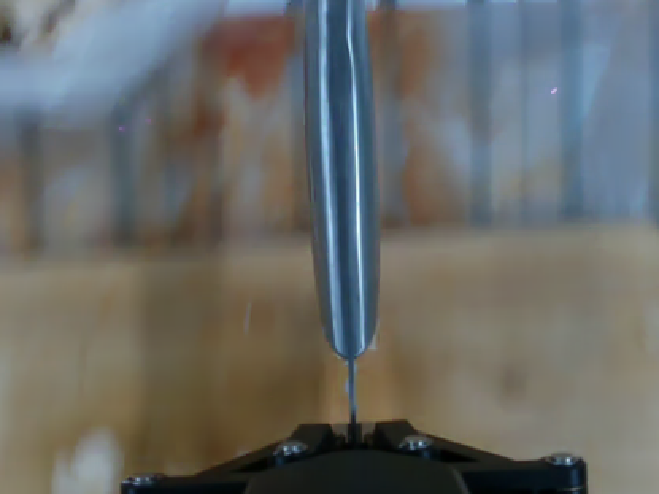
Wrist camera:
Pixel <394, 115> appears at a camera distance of 34.2 centimeters.
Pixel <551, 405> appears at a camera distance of 34.2 centimeters.
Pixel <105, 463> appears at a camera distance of 35.3 centimeters.
